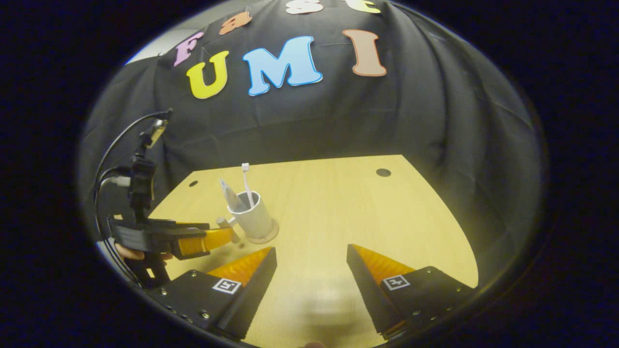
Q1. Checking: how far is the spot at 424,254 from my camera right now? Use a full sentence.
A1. The spot at 424,254 appears at a camera distance of 21.7 centimetres.

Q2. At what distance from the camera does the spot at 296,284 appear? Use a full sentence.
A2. The distance between the camera and the spot at 296,284 comes out to 22.0 centimetres.

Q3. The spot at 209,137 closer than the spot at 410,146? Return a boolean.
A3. false

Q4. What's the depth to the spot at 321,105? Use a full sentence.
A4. By my estimate, the spot at 321,105 is 58.2 centimetres from the camera.

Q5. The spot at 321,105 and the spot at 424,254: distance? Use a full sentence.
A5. A straight line from the spot at 321,105 to the spot at 424,254 would be 66.7 centimetres long.

